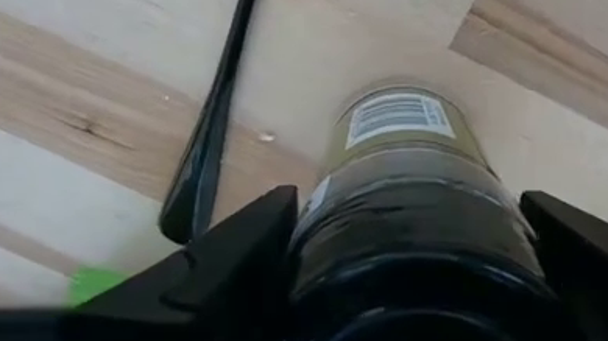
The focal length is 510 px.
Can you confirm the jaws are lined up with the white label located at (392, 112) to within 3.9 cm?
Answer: Yes
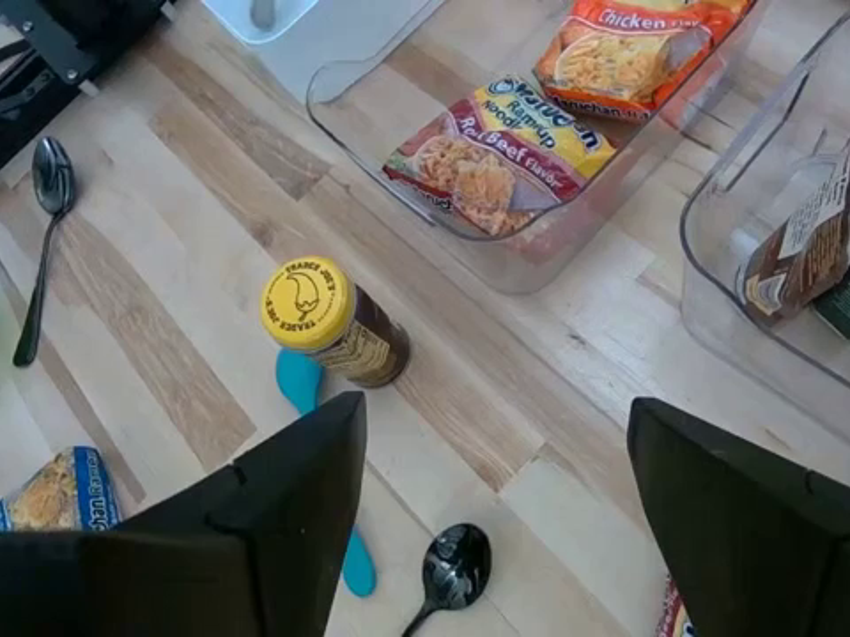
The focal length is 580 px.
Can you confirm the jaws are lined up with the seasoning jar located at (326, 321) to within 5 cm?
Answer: No
